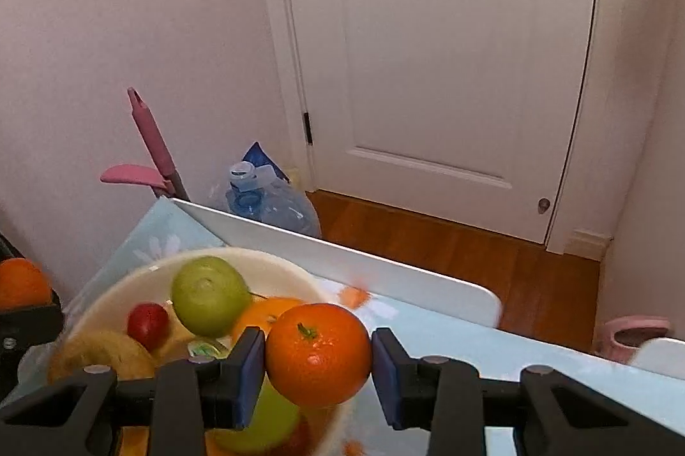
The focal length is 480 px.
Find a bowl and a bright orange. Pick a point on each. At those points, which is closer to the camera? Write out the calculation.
Bowl: at (270, 275), depth ≈ 33.6 cm
Bright orange: at (316, 347), depth ≈ 12.8 cm
Compare the depths: 12.8 < 33.6
Answer: bright orange
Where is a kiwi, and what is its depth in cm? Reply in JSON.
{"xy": [114, 350], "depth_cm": 25.5}
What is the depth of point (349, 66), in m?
1.241
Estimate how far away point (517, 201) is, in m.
1.278
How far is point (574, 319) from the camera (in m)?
1.140
